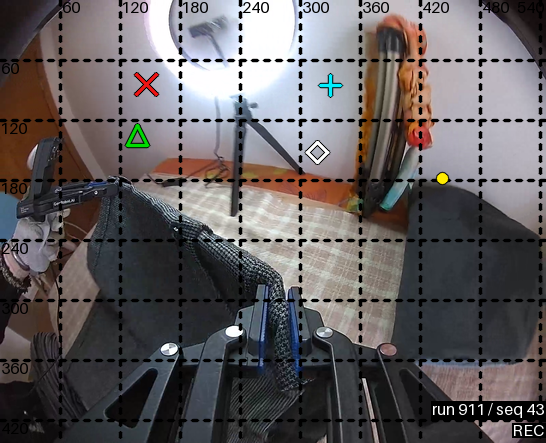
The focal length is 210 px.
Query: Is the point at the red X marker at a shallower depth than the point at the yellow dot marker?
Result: No
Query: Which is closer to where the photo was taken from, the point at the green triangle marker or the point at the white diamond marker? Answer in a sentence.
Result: The point at the white diamond marker is nearer the lens.
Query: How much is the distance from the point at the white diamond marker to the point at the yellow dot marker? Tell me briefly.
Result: Around 9.6 in.
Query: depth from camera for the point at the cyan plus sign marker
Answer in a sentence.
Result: The camera is 10.3 in from the point at the cyan plus sign marker.
